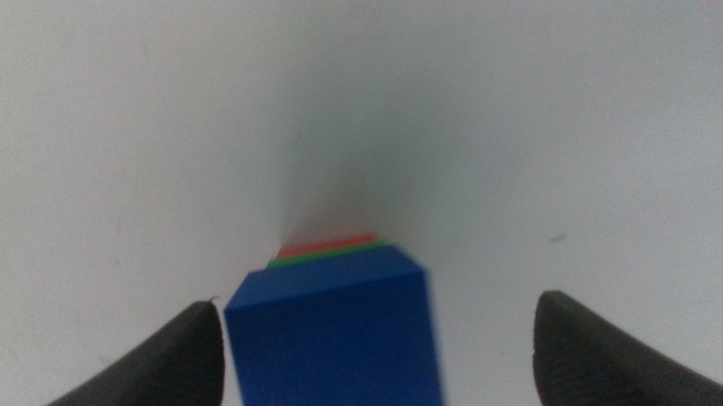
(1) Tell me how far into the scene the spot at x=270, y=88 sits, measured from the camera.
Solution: Close to 25.8 cm.
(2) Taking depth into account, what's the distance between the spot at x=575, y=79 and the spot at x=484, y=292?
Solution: It's about 12.3 cm.
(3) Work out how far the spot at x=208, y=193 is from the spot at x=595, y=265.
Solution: About 20.9 cm apart.
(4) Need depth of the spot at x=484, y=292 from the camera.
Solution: Close to 27.4 cm.
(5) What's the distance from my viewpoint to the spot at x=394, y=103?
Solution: The depth is 26.5 cm.
